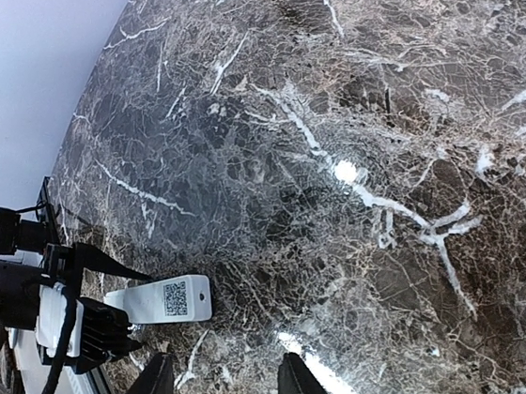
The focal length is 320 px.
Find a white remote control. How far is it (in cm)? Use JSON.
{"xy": [179, 299], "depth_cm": 23.6}
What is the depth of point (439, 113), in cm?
14.7
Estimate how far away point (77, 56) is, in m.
0.614
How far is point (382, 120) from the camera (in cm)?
17.2
